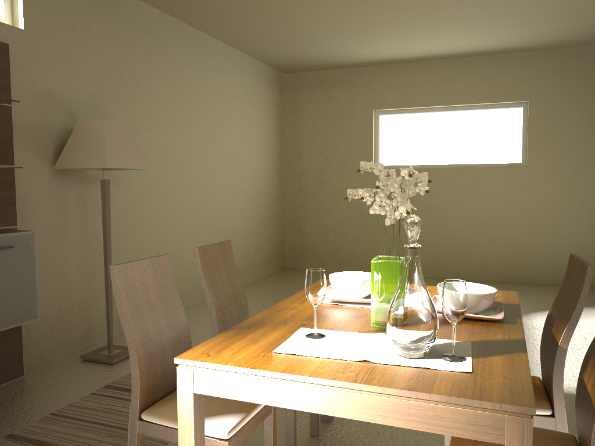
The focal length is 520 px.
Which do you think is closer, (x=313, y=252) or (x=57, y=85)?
(x=57, y=85)

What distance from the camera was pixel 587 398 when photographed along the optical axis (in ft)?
5.02

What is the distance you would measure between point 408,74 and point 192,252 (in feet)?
12.8

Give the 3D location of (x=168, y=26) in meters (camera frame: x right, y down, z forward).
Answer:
(-1.27, -1.94, 5.08)

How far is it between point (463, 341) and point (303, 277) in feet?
18.5

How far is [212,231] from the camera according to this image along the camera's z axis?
595 cm

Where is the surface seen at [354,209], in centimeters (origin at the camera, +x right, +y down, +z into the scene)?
(84, -19, 756)

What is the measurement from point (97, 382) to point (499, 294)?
261cm

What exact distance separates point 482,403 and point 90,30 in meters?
4.08

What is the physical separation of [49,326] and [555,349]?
11.1 ft

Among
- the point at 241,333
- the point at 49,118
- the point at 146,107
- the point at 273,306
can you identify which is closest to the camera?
the point at 241,333

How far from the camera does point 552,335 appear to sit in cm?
204

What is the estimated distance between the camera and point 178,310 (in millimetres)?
2190

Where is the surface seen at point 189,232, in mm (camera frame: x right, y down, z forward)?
(-1153, 103, 5513)

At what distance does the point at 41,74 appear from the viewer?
12.1ft

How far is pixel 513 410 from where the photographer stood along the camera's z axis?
1.22 meters

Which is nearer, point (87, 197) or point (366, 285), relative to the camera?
point (366, 285)

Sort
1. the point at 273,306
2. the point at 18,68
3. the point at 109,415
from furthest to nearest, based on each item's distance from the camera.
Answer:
1. the point at 18,68
2. the point at 109,415
3. the point at 273,306

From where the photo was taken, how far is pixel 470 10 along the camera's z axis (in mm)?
5007

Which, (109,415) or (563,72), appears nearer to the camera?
(109,415)

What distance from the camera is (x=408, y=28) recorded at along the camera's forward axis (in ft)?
18.2

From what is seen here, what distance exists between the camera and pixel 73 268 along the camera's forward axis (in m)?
4.02

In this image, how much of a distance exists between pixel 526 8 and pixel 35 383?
5.26 metres
